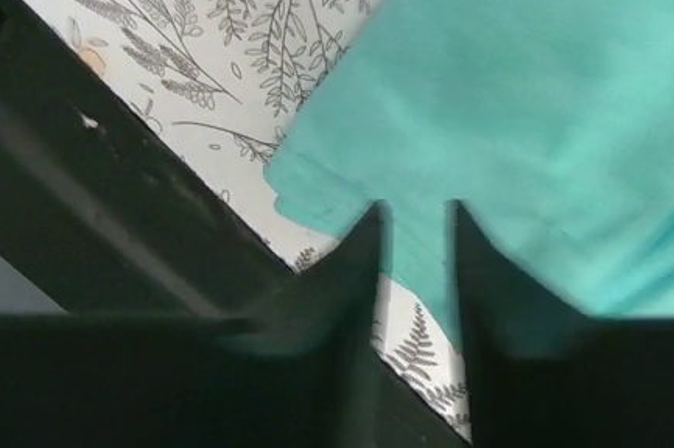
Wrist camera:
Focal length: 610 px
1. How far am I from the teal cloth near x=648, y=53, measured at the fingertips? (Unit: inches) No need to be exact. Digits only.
3
